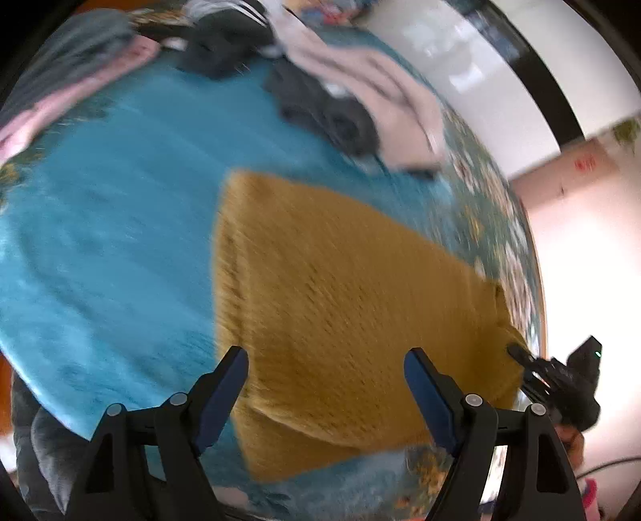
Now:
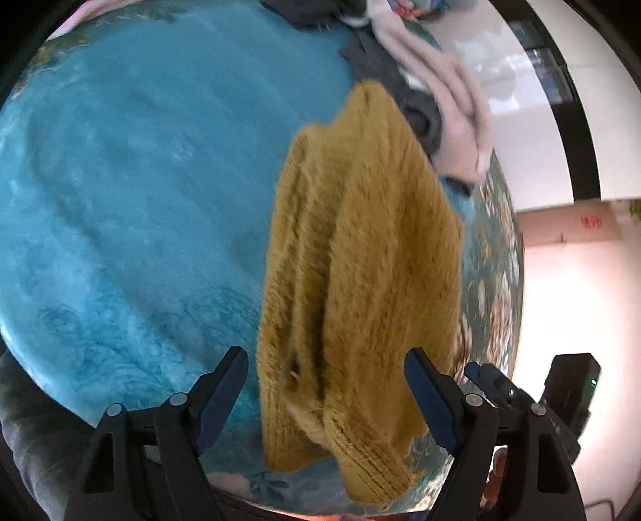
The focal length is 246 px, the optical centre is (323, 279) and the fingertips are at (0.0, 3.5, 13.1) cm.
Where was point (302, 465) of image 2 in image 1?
[287, 475]
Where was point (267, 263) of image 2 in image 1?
[214, 304]
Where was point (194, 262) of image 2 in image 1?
[158, 315]
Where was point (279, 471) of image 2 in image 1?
[262, 480]
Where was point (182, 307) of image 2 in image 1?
[155, 351]
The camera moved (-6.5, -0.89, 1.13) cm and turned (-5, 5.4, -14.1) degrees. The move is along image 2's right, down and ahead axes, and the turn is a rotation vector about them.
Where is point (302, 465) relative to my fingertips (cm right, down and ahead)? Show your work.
Same point in image 1: (287, 475)
Lens distortion: too large to triangulate
Estimated depth ≈ 14.5 cm
Right of the camera ≈ -1.6 cm
Down from the camera ≈ 13.9 cm
From the fingertips = (right, down, depth) - fingertips = (-1.6, 13.9, 14.5) - (0.0, 3.5, 13.1) = (-1.6, 10.4, 1.4) cm
Between the fingers? no
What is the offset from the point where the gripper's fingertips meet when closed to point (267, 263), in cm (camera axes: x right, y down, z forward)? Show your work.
Same point in image 1: (214, 304)
Lens distortion: too large to triangulate
Estimated depth ≈ 15.7 cm
Right of the camera = (x - centre x) · depth / focal length = (267 - 323) · 15.7 / 246 = -3.6 cm
Down from the camera = (y - centre y) · depth / focal length = (263 - 279) · 15.7 / 246 = -1.0 cm
From the fingertips = (right, down, depth) - fingertips = (-3.6, -1.0, 15.7) - (0.0, 3.5, 13.1) = (-3.6, -4.5, 2.6) cm
Between the fingers? no
